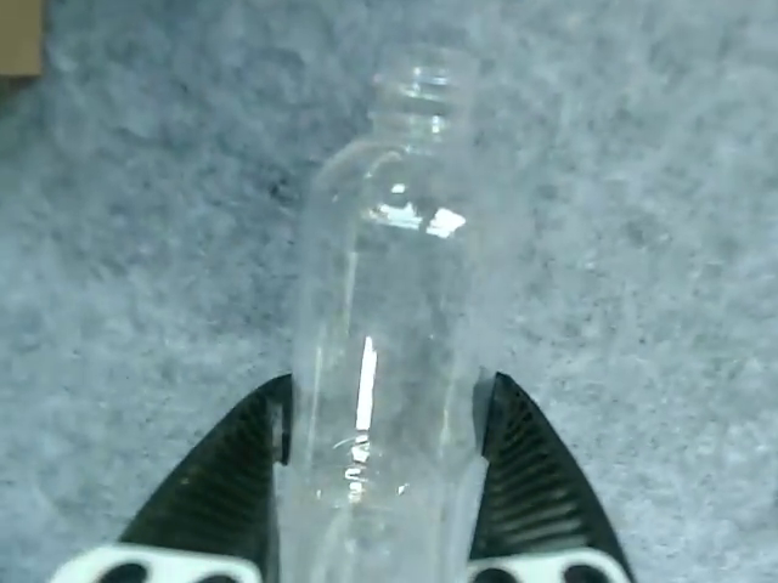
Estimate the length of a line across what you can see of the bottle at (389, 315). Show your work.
True span ≈ 3.8 cm
Endpoints: (298, 309), (461, 321)
Span in the image = √((461 - 298)² + (321 - 309)²) = 163 px
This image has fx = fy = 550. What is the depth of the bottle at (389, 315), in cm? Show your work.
Distance from the camera = focal length × true span / span in the image = 550 × 3.8 / 163 = 12.8 cm
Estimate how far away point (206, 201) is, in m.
0.12
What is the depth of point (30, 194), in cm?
12.0
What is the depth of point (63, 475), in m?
0.15
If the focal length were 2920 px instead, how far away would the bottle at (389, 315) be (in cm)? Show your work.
Distance from the camera = focal length × true span / span in the image = 2920 × 3.8 / 163 = 68.1 cm
